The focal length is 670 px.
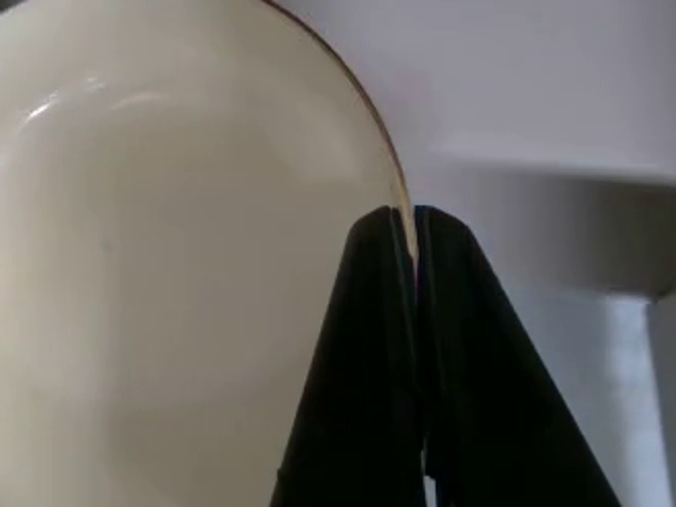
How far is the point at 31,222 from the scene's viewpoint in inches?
7.08

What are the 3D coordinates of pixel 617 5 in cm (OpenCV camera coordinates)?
(15.4, -13.7, 36.3)

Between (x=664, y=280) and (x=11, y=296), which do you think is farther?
(x=664, y=280)

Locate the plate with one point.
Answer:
(74, 288)

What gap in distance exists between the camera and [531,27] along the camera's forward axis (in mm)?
371

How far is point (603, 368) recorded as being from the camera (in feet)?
2.235

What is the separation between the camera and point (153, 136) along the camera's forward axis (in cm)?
17.3

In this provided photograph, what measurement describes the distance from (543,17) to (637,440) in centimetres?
47.0

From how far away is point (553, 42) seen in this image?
36.9cm

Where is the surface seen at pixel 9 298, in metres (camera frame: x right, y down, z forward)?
(-0.086, 0.012, 0.178)

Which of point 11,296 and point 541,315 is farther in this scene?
point 541,315

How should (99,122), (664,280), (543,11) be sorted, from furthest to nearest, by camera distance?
1. (664,280)
2. (543,11)
3. (99,122)

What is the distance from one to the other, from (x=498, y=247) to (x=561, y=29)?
28.9cm

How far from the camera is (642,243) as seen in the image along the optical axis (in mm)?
606

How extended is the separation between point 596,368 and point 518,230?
17.5 cm

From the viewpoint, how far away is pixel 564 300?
2.301 ft

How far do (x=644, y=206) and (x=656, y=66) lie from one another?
0.278 m

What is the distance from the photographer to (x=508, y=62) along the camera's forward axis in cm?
37.0
